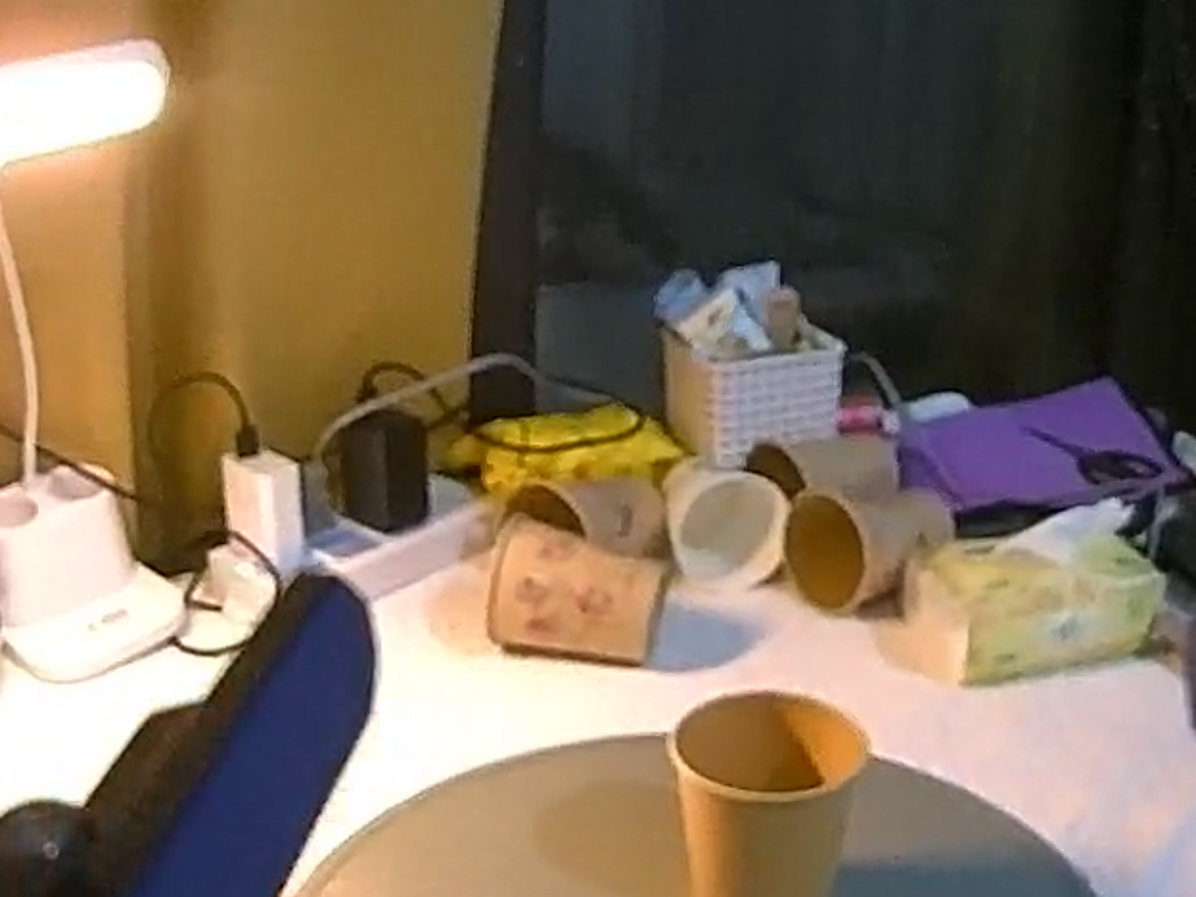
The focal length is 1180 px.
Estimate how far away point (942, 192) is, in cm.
122.7
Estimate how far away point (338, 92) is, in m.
0.63
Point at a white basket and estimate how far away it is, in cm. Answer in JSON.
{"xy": [782, 397], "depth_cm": 77.1}
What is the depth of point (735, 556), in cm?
70.0
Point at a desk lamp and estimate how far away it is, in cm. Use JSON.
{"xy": [81, 604], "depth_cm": 54.1}
